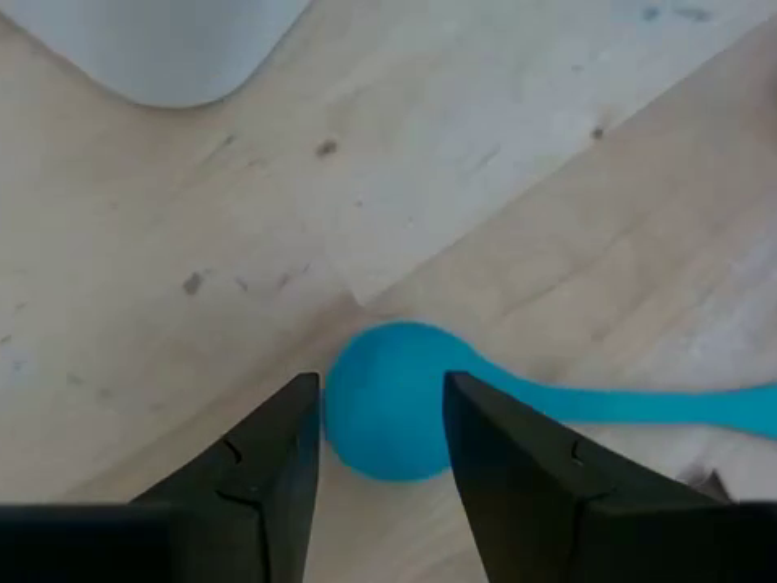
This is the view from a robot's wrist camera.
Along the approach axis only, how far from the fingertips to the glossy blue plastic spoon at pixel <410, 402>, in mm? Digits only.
5
